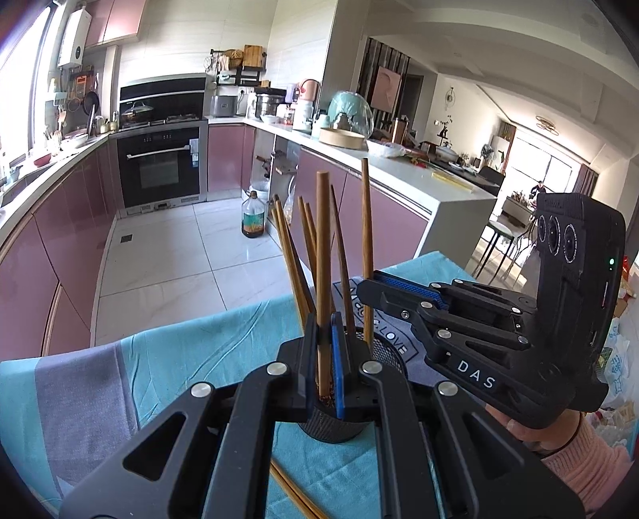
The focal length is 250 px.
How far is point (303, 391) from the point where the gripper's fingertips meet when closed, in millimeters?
59

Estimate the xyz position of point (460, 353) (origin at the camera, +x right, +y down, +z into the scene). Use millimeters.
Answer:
(69, 48, 102)

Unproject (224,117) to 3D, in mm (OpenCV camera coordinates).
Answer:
(-874, -1248, 1817)

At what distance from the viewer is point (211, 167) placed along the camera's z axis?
1.980 metres

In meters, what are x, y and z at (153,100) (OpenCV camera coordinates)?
(-1.575, -1.465, 1.524)

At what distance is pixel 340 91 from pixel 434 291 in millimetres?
1827

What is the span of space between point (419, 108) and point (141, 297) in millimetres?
4665

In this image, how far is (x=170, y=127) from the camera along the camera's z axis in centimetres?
154.1

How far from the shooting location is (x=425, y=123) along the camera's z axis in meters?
3.738

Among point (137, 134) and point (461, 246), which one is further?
point (137, 134)

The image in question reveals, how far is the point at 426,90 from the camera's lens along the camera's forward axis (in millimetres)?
3372

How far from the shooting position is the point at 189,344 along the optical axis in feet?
0.888

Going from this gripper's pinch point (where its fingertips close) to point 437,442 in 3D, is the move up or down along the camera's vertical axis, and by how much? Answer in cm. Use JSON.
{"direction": "down", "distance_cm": 2.1}

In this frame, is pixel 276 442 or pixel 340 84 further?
pixel 340 84

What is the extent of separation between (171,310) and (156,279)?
28.9 centimetres

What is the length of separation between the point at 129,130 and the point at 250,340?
2134 millimetres

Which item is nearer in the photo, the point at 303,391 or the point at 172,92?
the point at 303,391

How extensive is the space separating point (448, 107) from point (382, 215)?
14.982ft

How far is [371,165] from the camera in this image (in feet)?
2.767

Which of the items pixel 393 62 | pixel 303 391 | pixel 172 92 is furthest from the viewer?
pixel 393 62

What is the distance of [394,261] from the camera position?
828 millimetres

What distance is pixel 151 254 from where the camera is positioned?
4.673 feet

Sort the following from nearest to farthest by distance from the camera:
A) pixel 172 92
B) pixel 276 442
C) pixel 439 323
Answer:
pixel 439 323 < pixel 276 442 < pixel 172 92

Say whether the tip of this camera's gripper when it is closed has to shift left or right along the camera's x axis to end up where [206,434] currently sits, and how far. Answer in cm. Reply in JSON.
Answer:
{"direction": "left", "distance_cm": 3.4}

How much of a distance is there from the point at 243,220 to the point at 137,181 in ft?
3.633

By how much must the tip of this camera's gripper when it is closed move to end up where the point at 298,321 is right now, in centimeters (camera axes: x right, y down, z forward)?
(-3.4, 5.6, 20.9)

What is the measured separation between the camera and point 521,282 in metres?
2.259
